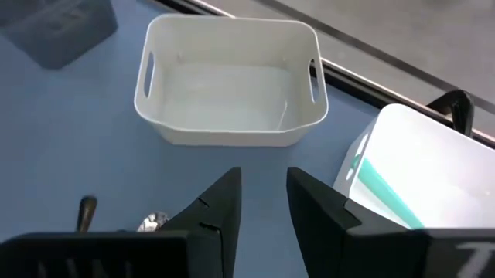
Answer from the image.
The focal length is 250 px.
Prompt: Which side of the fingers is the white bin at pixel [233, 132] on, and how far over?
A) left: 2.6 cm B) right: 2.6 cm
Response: A

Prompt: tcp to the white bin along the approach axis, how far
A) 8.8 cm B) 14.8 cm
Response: B

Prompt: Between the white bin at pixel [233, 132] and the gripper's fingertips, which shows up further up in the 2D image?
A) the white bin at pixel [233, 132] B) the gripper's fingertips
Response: A

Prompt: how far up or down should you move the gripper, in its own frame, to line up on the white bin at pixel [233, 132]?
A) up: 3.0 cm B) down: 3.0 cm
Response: B

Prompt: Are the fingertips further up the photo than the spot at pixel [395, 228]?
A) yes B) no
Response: A

